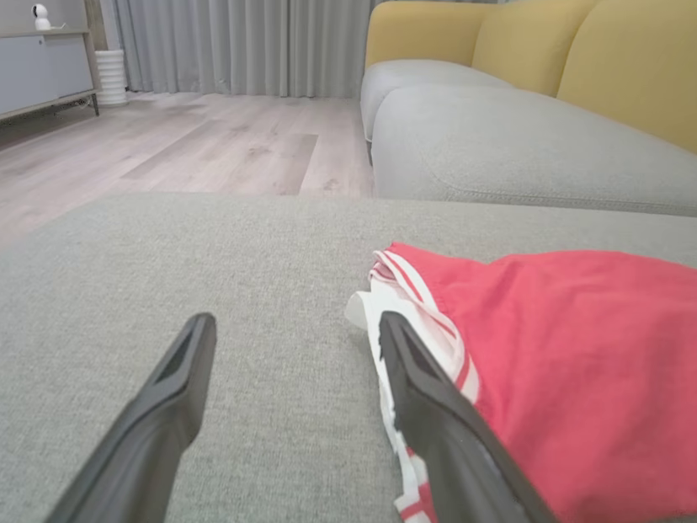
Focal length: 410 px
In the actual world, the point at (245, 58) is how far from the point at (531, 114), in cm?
Around 297.2 centimeters, point to point.

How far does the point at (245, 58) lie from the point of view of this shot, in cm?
Close to 334.7 centimeters.

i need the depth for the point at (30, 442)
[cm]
The depth is 15.9 centimeters.

